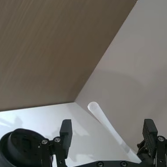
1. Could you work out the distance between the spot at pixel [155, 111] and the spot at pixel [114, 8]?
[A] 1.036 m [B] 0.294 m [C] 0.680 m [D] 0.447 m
D
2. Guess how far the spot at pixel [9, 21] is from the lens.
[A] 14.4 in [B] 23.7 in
A
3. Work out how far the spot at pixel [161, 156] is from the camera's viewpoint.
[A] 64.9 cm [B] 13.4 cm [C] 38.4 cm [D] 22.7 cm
B
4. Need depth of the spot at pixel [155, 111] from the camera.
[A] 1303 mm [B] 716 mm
B
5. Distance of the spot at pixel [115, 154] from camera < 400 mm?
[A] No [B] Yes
A
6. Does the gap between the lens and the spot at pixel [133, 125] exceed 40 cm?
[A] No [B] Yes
B
